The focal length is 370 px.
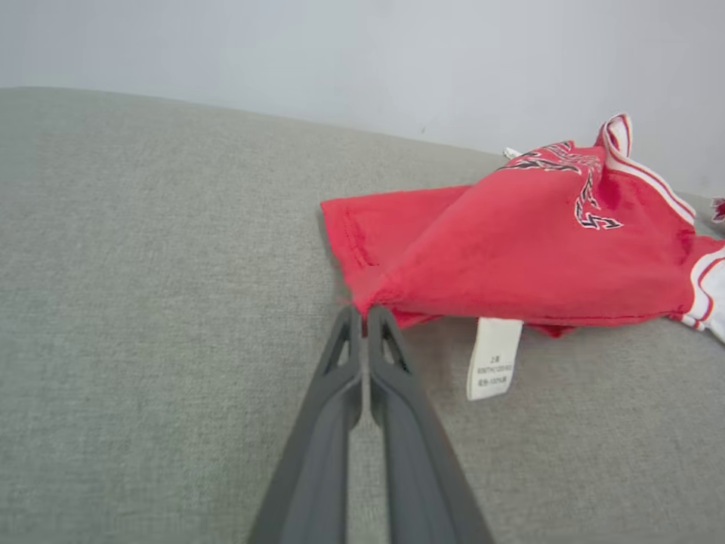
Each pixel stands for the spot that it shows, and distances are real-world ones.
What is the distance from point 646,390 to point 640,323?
0.050m

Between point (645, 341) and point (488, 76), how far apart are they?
542 millimetres

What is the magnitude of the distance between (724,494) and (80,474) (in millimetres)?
291

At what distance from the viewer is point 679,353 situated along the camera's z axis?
0.788ft

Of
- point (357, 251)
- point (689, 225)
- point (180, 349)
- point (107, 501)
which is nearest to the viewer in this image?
point (107, 501)

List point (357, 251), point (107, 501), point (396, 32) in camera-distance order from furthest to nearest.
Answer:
point (396, 32) → point (357, 251) → point (107, 501)

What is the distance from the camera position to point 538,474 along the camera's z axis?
166mm

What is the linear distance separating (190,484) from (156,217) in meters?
0.147

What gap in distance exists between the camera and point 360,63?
57.3 cm

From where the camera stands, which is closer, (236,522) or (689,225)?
(236,522)

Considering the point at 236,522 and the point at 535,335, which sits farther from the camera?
the point at 535,335

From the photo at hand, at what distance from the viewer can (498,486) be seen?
6.21 inches

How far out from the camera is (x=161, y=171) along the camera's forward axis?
0.805 feet

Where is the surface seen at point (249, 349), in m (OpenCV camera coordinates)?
(-0.052, 0.035, 0.169)

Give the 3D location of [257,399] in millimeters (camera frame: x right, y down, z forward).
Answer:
(-44, 53, 156)

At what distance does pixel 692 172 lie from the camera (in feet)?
2.876

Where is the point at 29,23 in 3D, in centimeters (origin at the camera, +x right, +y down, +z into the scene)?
(-44.9, -33.5, 45.6)

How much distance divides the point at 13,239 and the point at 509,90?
709 millimetres

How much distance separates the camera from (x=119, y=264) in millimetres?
184

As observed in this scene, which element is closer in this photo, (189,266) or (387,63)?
(189,266)

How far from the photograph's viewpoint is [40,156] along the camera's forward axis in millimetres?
235

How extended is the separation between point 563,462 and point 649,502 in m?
0.047

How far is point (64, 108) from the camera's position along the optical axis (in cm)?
29.1
